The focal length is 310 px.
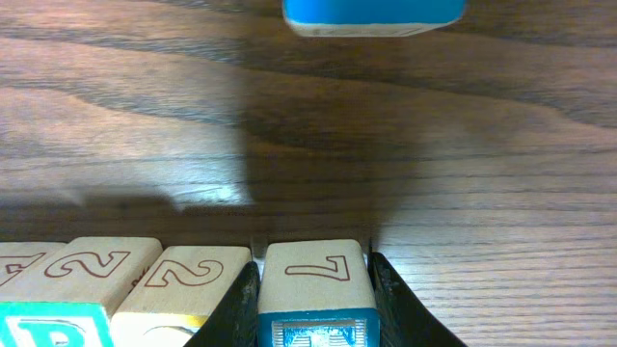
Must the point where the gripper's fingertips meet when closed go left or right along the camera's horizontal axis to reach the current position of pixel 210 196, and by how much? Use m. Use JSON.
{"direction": "left", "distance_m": 0.030}

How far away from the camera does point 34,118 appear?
92 mm

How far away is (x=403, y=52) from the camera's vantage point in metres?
0.083

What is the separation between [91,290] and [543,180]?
13.2 cm

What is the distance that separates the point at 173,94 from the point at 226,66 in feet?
0.057

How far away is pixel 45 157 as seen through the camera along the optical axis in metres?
0.096

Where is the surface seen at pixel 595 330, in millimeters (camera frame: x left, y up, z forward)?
(-103, -56, 111)

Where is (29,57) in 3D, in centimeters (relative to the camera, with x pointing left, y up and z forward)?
(7.7, 3.2, 8.6)

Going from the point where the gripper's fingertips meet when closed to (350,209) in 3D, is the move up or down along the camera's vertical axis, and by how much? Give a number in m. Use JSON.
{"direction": "up", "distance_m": 0.023}

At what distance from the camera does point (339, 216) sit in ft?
0.326

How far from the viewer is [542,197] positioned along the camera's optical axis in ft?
0.312

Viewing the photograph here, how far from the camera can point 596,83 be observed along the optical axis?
0.084m

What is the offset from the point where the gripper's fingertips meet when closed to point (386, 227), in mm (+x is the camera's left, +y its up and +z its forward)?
(-26, 17, 5)

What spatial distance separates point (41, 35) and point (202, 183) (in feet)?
0.192

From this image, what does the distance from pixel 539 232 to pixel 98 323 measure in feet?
0.429

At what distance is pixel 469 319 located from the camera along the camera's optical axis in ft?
0.366

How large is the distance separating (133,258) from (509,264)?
120 millimetres

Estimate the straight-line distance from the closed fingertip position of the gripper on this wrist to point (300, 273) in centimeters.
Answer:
1.0

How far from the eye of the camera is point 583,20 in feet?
0.259

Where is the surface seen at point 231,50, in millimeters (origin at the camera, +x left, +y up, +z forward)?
(20, 33, 84)

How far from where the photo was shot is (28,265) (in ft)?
0.309

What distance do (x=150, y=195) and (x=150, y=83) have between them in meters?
0.035
